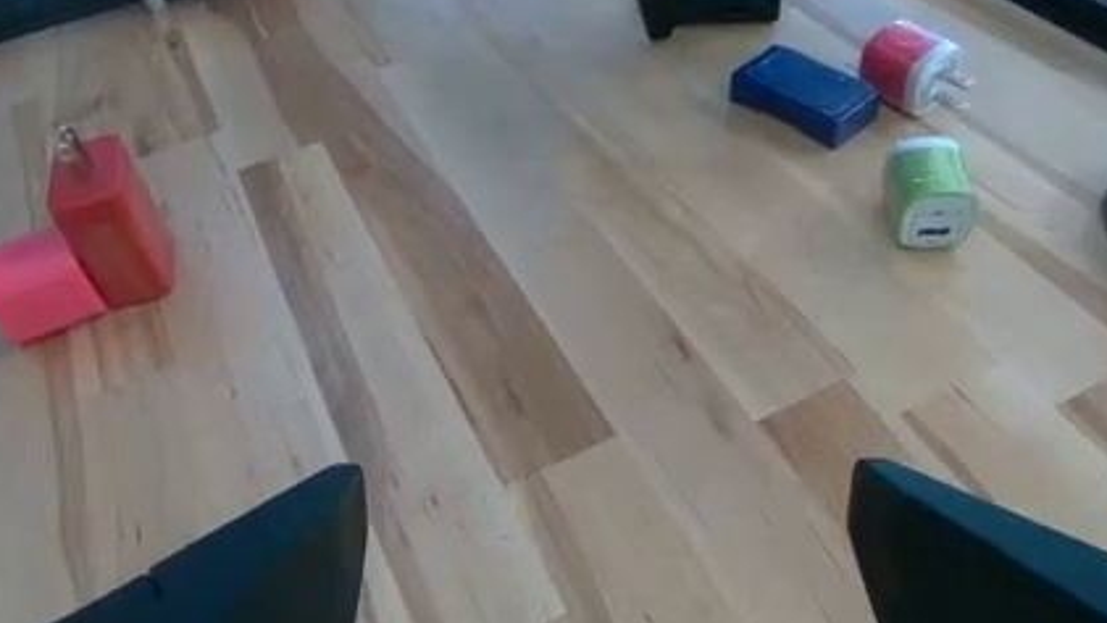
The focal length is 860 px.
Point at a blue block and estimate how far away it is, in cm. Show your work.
Pixel: (787, 85)
Edges: (745, 65), (868, 125)
Apparent span = √((868 - 745)² + (125 - 65)²) = 137 px
True span ≈ 6.5 cm
Depth = focal length × true span / apparent span = 860 × 6.5 / 137 = 40.8 cm
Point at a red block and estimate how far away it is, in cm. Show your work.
Pixel: (103, 211)
Edges: (70, 145), (151, 301)
Apparent span = √((151 - 70)² + (301 - 145)²) = 176 px
True span ≈ 6.9 cm
Depth = focal length × true span / apparent span = 860 × 6.9 / 176 = 33.7 cm
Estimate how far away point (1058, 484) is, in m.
0.269
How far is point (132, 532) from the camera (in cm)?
29.0
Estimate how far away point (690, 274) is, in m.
0.345
